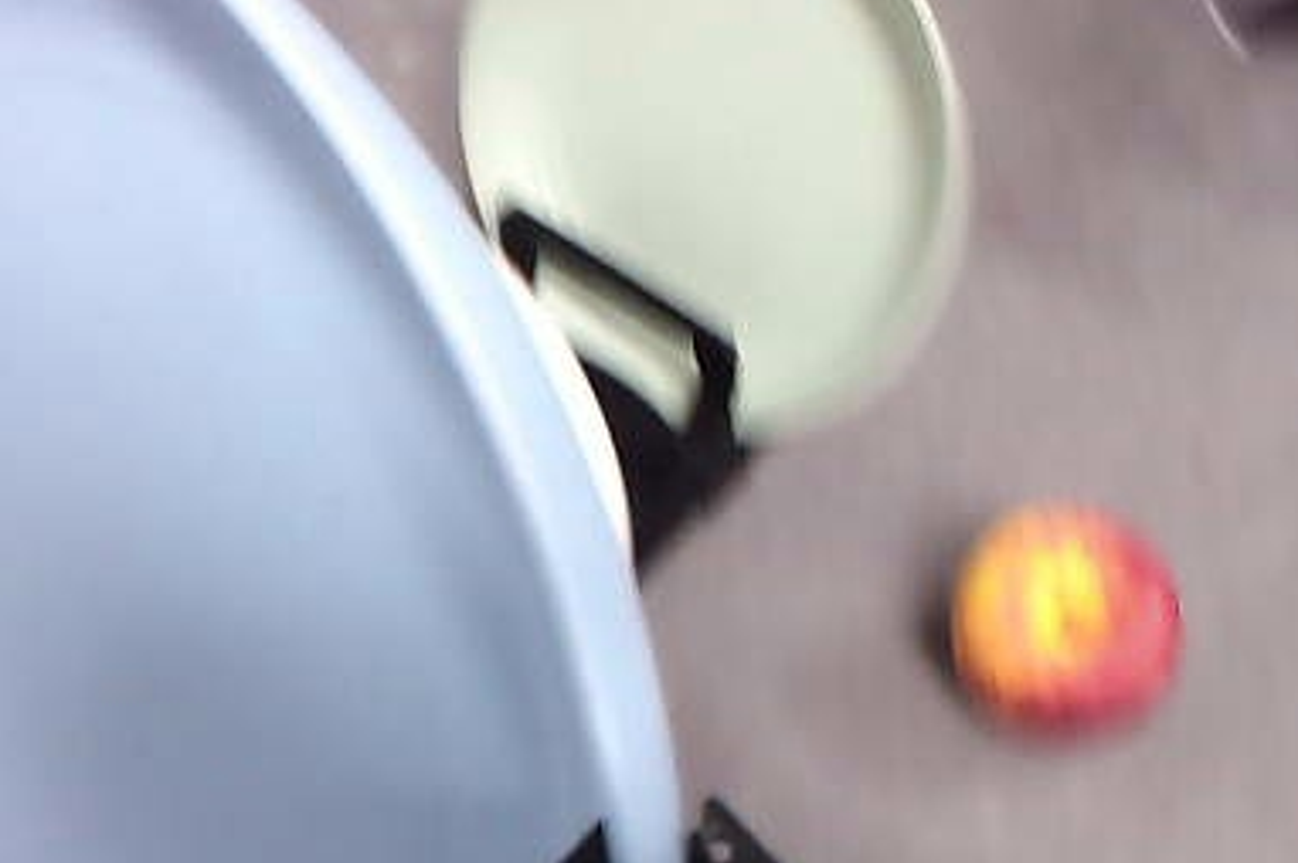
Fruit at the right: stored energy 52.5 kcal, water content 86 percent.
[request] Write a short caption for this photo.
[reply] Blue and pale green dishes beside a red-and-yellow fruit
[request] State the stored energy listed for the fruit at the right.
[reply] 52.5 kcal
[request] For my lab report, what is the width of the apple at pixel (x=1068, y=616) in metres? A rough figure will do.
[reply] 0.07 meters.
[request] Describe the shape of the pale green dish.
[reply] The pale green dish is round with a raised rim.
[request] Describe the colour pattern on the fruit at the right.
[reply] It has a bright yellow patch that blends through orange into pinkish red.
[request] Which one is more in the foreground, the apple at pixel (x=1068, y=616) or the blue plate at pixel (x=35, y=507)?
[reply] The blue plate.
